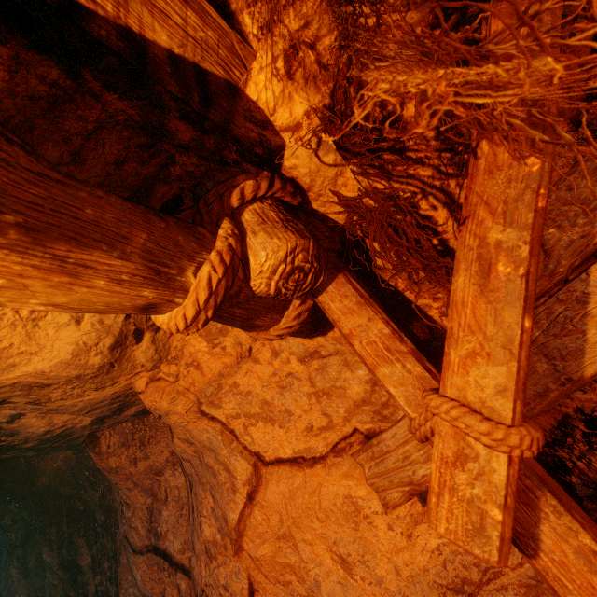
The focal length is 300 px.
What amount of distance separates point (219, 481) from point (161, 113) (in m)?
2.17

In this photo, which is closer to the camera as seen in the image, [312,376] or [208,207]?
[208,207]

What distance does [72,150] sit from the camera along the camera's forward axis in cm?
118

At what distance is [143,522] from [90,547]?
1.60 m

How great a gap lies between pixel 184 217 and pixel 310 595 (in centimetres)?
204

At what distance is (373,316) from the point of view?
45.1 inches

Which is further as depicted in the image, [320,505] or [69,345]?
[69,345]

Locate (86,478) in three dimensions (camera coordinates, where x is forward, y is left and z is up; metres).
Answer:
(3.53, 2.51, -2.14)

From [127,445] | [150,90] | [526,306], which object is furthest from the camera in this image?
[127,445]

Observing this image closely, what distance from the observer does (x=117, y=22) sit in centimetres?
82

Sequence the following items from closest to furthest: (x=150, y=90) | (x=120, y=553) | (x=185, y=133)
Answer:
(x=150, y=90) → (x=185, y=133) → (x=120, y=553)

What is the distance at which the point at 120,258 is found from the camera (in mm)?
811

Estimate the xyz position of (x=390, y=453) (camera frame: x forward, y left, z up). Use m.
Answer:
(1.22, -0.38, -0.64)

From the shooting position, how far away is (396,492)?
1.18 meters

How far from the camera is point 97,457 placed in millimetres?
2674

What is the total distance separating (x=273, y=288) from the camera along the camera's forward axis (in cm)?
110

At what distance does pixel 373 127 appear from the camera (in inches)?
44.3

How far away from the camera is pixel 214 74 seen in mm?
1009

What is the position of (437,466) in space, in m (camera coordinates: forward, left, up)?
(0.81, -0.38, -0.46)

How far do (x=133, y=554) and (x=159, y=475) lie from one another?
76 cm

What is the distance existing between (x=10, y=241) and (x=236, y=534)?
203 centimetres

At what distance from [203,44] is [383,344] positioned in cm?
116
